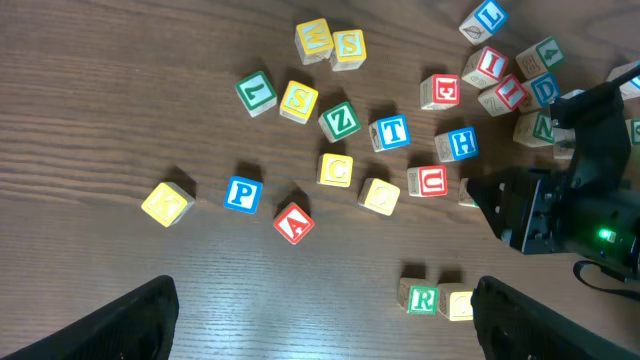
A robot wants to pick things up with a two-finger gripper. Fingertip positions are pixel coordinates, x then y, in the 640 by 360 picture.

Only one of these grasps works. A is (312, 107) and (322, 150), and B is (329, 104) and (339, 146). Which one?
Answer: B

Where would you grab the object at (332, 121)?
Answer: [[315, 136], [358, 113]]

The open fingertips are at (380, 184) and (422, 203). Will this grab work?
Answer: No

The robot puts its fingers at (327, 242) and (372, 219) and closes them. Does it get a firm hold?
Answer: No

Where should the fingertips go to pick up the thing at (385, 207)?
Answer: [[346, 207], [400, 183]]

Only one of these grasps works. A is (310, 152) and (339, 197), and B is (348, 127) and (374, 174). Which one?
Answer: A

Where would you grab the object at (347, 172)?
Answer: [[307, 169], [356, 172]]

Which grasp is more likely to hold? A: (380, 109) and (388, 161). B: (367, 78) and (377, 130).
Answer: A

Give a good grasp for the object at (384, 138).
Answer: [[383, 111], [387, 159]]

